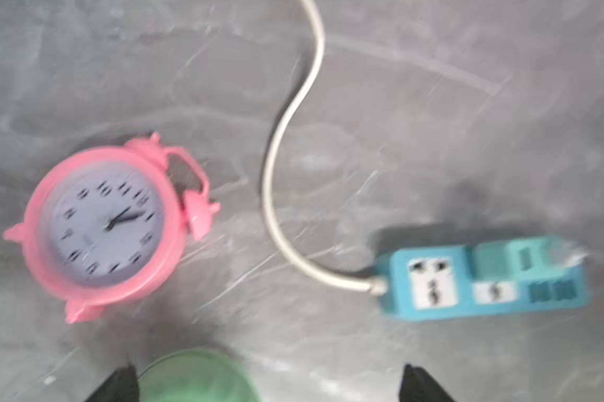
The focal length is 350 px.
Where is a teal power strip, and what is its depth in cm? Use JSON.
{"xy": [519, 275], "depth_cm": 23.6}
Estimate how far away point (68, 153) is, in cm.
29.5
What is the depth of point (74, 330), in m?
0.259
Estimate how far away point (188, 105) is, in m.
0.319
